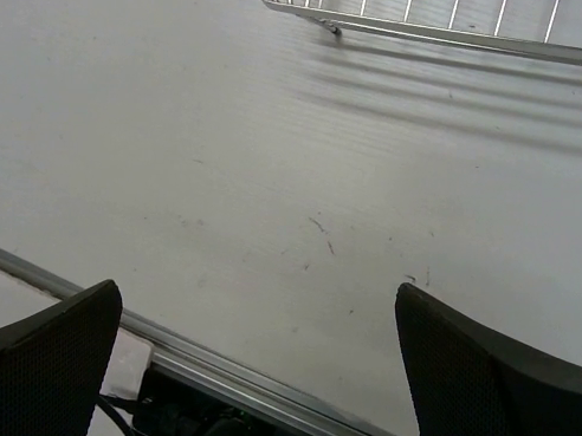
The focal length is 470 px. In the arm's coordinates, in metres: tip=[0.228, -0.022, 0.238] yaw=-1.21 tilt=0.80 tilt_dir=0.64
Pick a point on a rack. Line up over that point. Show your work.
Rack: pixel (580, 10)
Where the gripper would land: (350, 229)
Offset right in the picture ≈ 0.148 m
Offset up in the picture ≈ 0.152 m
Picture right, in the arm's axes = (cos(yaw), sin(yaw)) = (cos(-1.21), sin(-1.21)) = (0.353, -0.936)
Picture up, in the arm's axes = (-sin(yaw), cos(yaw)) = (0.936, 0.353)
Move = offset right · picture right + offset up · picture up = 0.148 · (0.353, -0.936) + 0.152 · (0.936, 0.353) = (0.195, -0.085) m
Target = tip + move = (0.228, -0.022) + (0.195, -0.085) = (0.423, -0.107) m
Length of the move = √(0.195² + (-0.085)²) = 0.213 m
Already lined up (within 0.02 m)? 0.213 ≥ 0.02, so no
